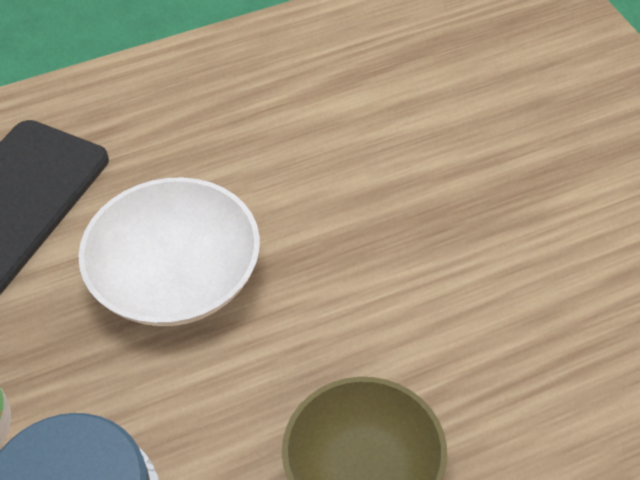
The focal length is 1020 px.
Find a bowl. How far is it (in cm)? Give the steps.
Position in the image: (169, 251)
Endpoints: (79, 252), (258, 252)
Span in the image = 258 - 79 = 179 px
Real span ≈ 10.0 cm
Distance from the camera = focal length · real span / span in the image = 1020 · 10.0 / 179 = 57.0 cm
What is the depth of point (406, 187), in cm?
62.8
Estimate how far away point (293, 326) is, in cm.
56.9
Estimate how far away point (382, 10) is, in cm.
72.9
